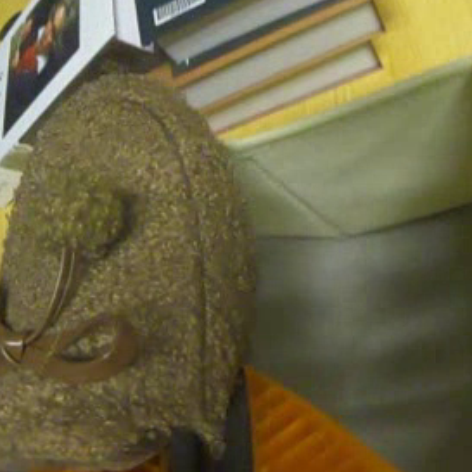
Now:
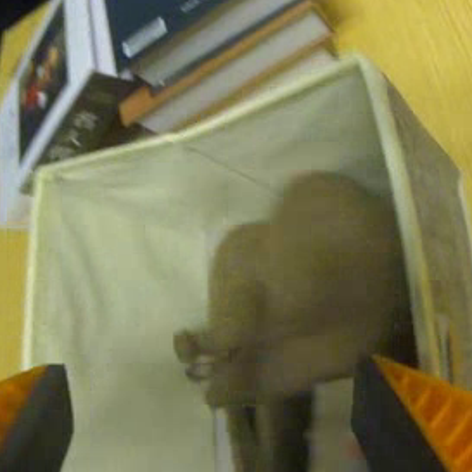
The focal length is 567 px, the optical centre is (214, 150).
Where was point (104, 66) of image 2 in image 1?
[126, 33]
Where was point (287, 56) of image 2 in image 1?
[330, 49]
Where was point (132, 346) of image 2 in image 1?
hidden
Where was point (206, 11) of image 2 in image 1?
out of view
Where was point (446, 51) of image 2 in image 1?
out of view
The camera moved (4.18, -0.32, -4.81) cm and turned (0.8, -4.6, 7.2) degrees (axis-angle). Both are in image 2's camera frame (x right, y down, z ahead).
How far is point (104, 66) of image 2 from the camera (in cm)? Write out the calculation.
Match in image 1: (126, 33)
Lens distortion: too large to triangulate
Depth by eye: about 41.1 cm
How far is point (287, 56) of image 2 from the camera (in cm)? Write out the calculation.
Match in image 1: (330, 49)
Lens distortion: too large to triangulate
Depth by eye: about 40.2 cm
